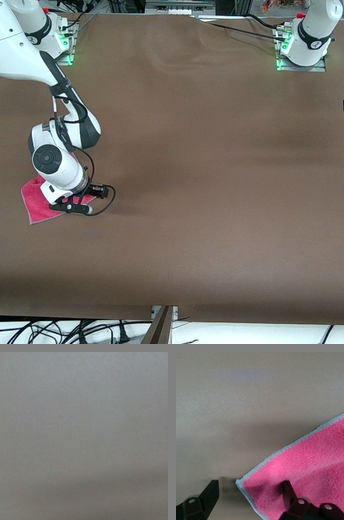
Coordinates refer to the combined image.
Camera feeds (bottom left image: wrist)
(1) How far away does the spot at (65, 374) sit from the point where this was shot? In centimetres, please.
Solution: Somewhere near 55.9 cm.
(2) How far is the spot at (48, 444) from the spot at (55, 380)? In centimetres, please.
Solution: About 11.0 cm.
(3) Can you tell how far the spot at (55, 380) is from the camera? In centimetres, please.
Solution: Estimated at 56.2 cm.
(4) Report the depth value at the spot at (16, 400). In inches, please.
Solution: Approximately 22.6 in.
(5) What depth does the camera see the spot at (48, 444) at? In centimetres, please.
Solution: 57.6 cm from the camera.
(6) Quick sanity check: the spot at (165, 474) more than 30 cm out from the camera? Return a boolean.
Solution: true
